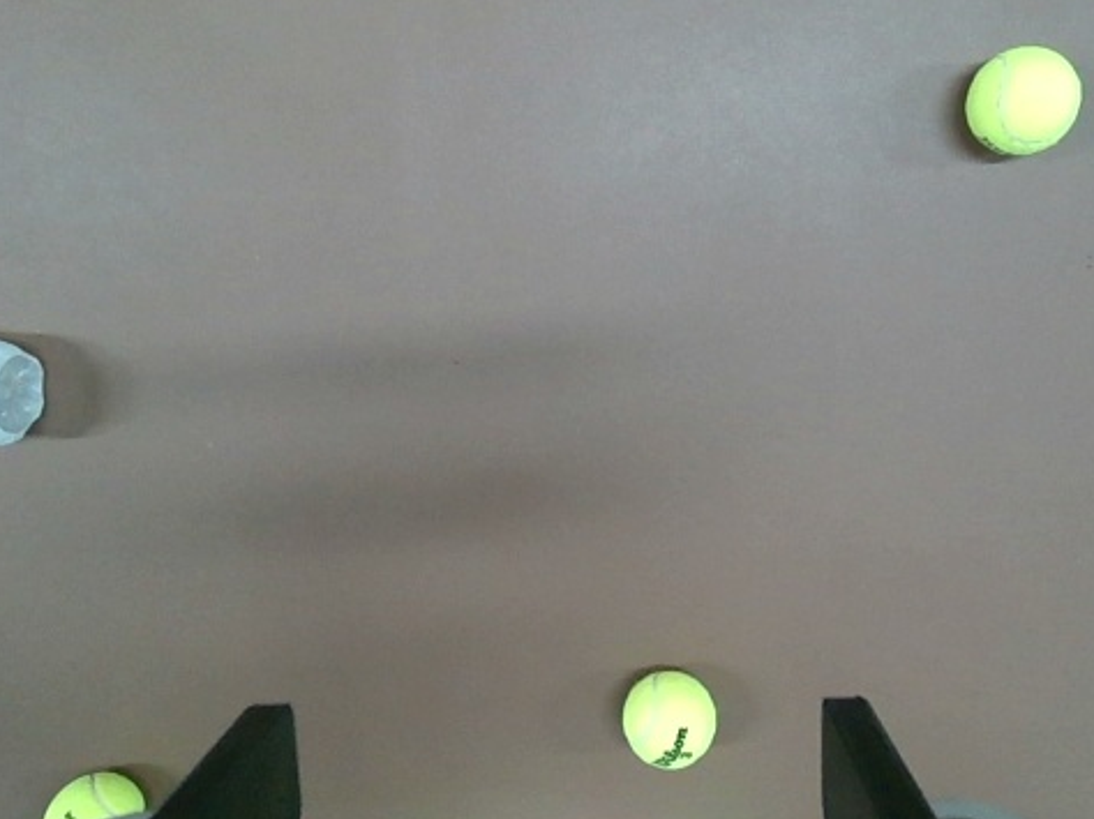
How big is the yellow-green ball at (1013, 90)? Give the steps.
Actual span ≈ 6.4 cm
Endpoints: (986, 63), (1060, 136)
Apparent span = √((1060 − 986)² + (136 − 63)²) = 104 px
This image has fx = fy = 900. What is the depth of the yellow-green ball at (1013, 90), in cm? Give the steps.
Distance from the camera = focal length × actual span / apparent span = 900 × 6.4 / 104 = 55.4 cm
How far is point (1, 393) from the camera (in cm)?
58.2
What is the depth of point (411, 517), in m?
0.659
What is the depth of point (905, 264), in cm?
61.6
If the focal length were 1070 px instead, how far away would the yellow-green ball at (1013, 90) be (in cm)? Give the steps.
Distance from the camera = focal length × actual span / apparent span = 1070 × 6.4 / 104 = 65.8 cm
